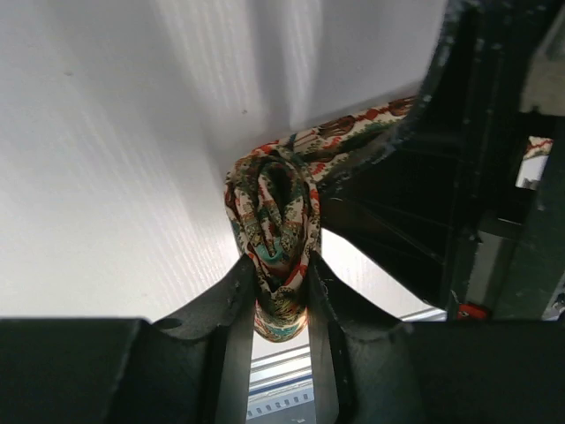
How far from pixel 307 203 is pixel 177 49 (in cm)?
7.8

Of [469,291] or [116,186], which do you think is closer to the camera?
[469,291]

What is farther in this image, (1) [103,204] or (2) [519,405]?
(1) [103,204]

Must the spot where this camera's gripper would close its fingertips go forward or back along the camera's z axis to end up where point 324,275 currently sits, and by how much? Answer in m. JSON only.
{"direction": "back", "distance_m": 0.038}

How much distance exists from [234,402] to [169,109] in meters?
0.12

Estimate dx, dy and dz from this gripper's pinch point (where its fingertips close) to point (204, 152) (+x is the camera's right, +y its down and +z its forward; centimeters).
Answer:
(-3.5, -4.5, 1.5)

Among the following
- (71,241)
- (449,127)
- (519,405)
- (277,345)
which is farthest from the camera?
(277,345)

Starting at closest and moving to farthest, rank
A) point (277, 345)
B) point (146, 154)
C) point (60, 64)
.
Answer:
point (60, 64)
point (146, 154)
point (277, 345)

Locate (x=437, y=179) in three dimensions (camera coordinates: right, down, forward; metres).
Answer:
(0.045, -0.009, 0.099)

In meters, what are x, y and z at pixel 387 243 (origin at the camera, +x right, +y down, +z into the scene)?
(0.039, 0.012, 0.130)

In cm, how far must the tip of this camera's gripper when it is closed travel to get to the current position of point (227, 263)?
8.0

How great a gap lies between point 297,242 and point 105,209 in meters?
0.10

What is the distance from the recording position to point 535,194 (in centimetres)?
7.0

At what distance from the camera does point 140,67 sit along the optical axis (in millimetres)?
134

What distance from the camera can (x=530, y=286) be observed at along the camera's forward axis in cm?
7.7

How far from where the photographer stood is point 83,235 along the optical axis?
18.0 centimetres

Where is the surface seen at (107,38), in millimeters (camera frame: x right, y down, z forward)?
(-64, -63, 126)

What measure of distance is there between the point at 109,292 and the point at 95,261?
0.03 m

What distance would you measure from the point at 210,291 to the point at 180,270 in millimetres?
126

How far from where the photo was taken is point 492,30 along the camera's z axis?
0.06 metres

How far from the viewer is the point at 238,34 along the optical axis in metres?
0.13

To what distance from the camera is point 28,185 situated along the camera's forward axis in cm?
15.6

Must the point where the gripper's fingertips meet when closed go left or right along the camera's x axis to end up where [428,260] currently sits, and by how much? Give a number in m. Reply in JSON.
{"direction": "right", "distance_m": 0.051}

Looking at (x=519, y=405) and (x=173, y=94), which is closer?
(x=519, y=405)

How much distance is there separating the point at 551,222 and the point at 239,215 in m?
0.10

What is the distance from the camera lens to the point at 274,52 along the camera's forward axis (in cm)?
14.2

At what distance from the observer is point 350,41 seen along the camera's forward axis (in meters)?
0.15
